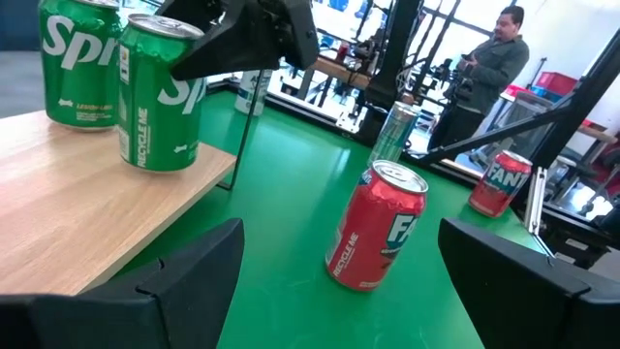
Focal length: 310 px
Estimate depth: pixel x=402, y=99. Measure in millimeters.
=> Looking through the camera, pixel x=402, y=99 is about 730mm away.
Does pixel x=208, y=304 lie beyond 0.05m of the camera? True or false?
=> true
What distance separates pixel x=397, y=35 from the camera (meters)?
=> Pixel x=397, y=35 appears at a camera distance of 0.604m.
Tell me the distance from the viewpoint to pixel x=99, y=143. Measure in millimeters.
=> Along the camera's viewing axis, pixel x=99, y=143 is 312mm out.
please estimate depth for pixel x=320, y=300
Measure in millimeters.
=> In camera coordinates, pixel x=320, y=300 has a depth of 306mm.
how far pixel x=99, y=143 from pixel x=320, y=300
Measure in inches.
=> Pixel x=99, y=143 and pixel x=320, y=300 are 10.6in apart.
